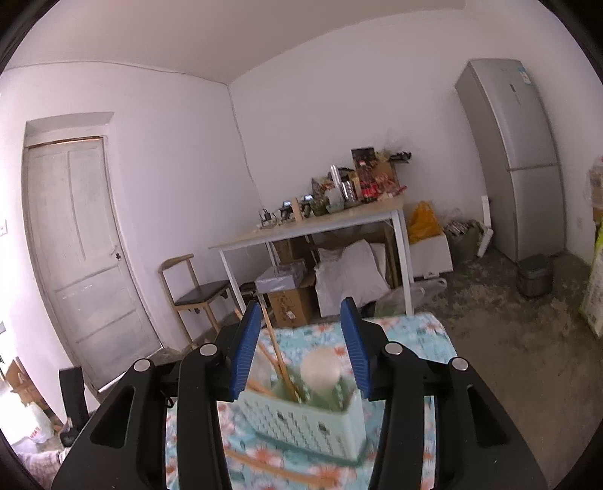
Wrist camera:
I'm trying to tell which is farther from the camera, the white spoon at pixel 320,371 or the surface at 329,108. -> the surface at 329,108
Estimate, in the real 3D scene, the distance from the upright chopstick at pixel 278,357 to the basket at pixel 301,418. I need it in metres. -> Looks like 0.10 m.
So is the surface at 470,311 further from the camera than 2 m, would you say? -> No
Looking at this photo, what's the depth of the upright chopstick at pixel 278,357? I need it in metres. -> About 0.30 m.
